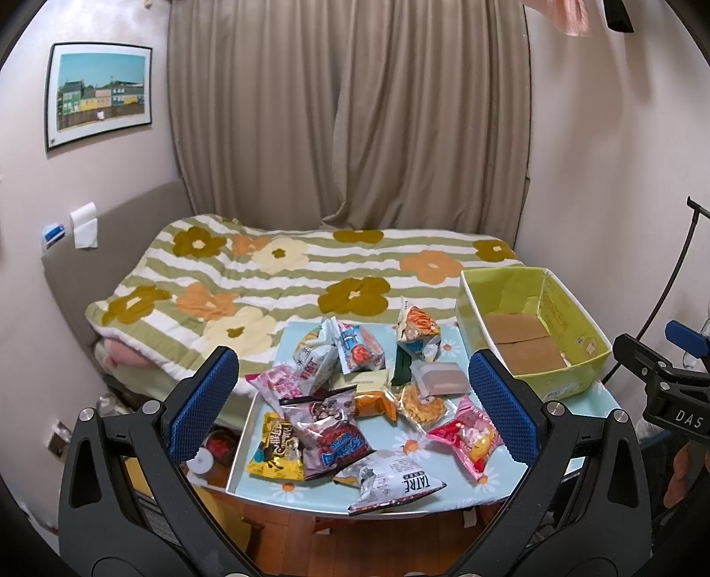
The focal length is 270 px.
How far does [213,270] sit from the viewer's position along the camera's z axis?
112.0cm

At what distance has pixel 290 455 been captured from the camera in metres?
0.319

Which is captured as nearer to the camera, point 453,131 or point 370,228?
point 453,131

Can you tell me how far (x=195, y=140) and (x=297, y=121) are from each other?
63.4 cm

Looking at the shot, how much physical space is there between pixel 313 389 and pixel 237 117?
1.508 meters

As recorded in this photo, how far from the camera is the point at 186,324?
78.8 cm

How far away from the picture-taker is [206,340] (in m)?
0.777

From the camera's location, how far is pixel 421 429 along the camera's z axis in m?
0.358

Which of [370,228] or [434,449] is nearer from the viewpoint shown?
[434,449]

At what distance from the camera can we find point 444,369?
0.445 meters

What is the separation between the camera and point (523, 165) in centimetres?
125.8

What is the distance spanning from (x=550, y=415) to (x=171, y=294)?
1.140 m

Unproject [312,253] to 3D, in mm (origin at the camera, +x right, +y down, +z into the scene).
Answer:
(-203, -95, 1313)

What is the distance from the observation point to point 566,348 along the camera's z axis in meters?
0.450

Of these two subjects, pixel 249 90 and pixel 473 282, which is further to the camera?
pixel 249 90

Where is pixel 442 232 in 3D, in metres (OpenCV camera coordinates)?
(0.500, -0.229, 1.483)

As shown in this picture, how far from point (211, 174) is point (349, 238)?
0.928 meters

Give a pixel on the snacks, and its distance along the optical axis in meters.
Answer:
(350, 399), 0.364 meters
